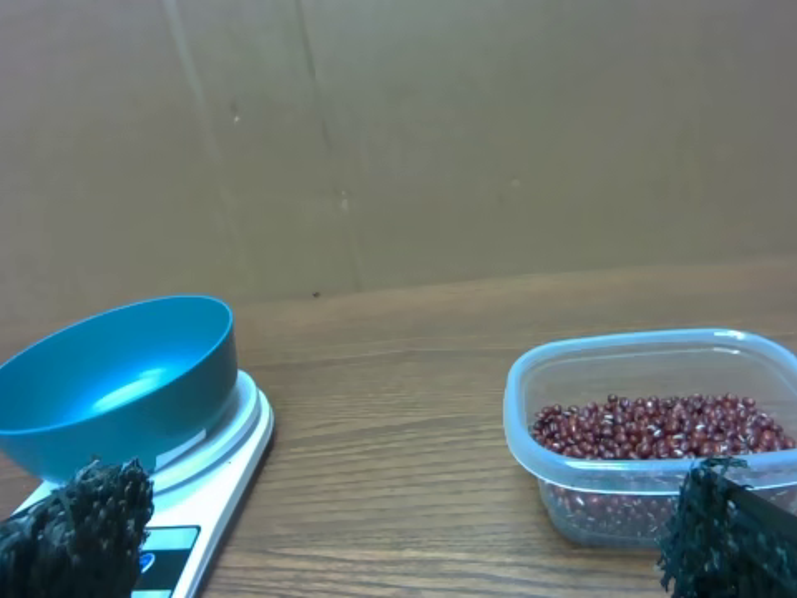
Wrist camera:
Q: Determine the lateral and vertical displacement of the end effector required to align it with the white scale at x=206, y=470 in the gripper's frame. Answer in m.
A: It's 0.141 m left and 0.182 m down in the gripper's frame.
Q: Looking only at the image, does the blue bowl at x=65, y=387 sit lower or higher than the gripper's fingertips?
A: The blue bowl at x=65, y=387 is higher in the image.
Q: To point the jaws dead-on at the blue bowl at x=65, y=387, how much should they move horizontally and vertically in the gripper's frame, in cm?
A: The sideways and vertical offset from the gripper's axis to the blue bowl at x=65, y=387 is 27.0 cm left and 16.1 cm down.
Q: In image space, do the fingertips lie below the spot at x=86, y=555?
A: No.
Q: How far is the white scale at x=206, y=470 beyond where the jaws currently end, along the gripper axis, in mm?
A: Something like 203 mm.
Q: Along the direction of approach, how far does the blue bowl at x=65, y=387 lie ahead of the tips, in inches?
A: About 10.5 in, forward only.
